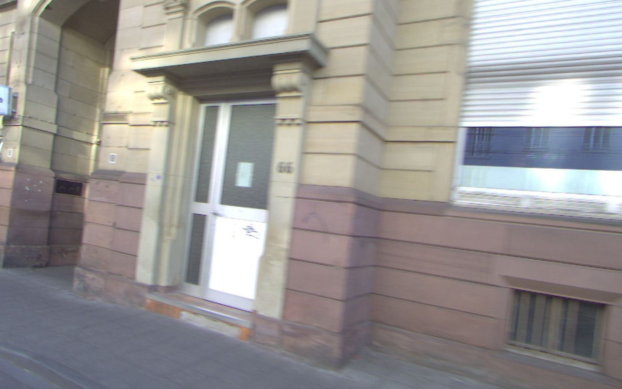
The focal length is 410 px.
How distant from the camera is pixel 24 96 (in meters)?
7.35

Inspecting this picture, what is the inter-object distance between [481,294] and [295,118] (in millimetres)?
2672

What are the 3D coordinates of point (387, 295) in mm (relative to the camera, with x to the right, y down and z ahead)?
(883, 1145, 4896)

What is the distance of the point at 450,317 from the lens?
4568 millimetres

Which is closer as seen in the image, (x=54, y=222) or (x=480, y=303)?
(x=480, y=303)

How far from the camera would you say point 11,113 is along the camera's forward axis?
7292 millimetres

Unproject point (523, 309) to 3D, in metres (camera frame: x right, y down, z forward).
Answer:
(2.20, 1.16, 4.45)

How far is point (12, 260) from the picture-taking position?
23.2 ft

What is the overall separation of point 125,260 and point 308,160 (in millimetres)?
3055

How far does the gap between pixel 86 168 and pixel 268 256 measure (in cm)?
601

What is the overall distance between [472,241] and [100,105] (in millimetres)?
7882

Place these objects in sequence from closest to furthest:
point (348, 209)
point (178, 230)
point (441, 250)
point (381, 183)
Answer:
1. point (348, 209)
2. point (441, 250)
3. point (381, 183)
4. point (178, 230)

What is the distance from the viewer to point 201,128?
18.7 feet

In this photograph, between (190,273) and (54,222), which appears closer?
(190,273)

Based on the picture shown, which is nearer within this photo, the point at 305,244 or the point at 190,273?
the point at 305,244

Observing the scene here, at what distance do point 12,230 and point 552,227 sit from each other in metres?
8.30

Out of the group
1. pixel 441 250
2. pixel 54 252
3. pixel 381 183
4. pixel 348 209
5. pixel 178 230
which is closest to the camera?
pixel 348 209

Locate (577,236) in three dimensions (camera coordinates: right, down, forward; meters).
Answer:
(2.53, 0.40, 4.17)

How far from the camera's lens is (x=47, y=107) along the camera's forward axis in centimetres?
766

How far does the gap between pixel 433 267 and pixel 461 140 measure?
1.47 meters

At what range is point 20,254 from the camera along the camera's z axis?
23.6 feet

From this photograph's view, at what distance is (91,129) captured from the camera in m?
8.62

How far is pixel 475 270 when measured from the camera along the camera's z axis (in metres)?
4.53
